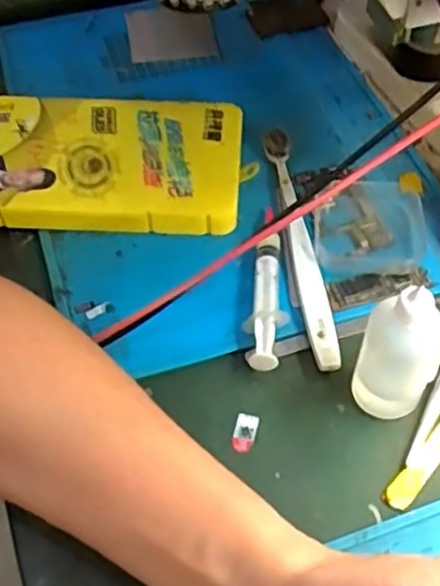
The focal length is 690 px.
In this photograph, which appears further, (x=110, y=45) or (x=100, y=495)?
(x=110, y=45)

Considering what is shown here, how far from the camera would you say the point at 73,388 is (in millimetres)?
292

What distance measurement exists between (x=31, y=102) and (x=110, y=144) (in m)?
0.066

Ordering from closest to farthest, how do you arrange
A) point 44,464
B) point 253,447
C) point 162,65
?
point 44,464, point 253,447, point 162,65

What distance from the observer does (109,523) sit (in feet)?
0.896

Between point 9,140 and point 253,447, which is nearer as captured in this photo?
point 253,447

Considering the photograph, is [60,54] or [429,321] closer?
[429,321]

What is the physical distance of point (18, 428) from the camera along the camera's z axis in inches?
11.22

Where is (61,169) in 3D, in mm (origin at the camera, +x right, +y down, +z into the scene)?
(-98, -76, 433)

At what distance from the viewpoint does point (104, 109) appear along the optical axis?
0.463 meters

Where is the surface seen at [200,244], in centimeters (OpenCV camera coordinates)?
(-1.1, -2.9, 41.6)

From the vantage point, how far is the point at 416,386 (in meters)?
0.332

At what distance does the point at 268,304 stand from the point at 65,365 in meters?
0.118

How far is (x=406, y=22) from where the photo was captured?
0.427m

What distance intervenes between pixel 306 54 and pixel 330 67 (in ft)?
0.097

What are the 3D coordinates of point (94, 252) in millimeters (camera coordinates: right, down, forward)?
(-76, -24, 419)

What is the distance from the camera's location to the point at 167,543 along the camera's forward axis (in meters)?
0.263

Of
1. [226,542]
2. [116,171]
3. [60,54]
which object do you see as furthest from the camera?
[60,54]

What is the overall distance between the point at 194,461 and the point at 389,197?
22.8cm

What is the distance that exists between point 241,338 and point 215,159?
12.7 centimetres

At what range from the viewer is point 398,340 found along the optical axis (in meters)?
0.307

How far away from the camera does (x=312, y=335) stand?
36.5 centimetres

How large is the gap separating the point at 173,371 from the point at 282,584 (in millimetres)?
150
